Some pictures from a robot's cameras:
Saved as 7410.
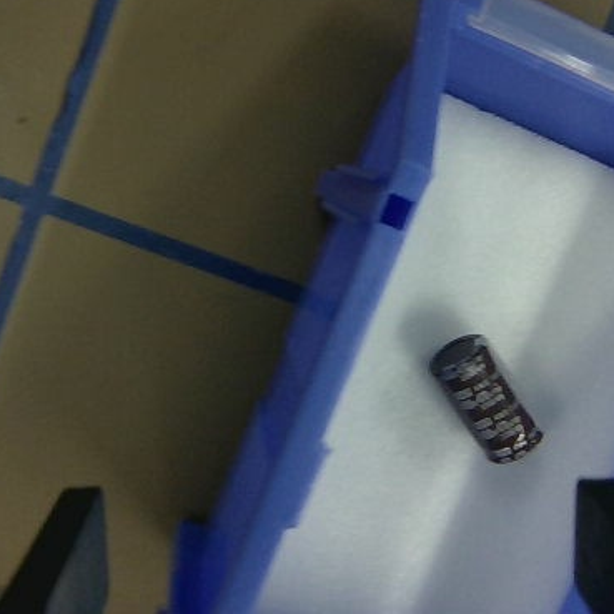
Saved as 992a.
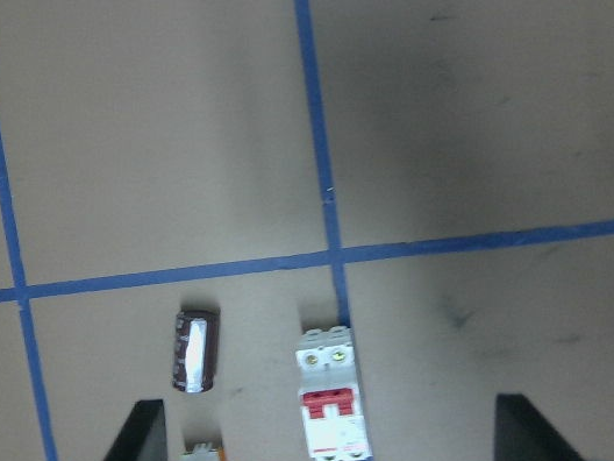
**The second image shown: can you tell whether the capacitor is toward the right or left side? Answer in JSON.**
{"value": "left"}

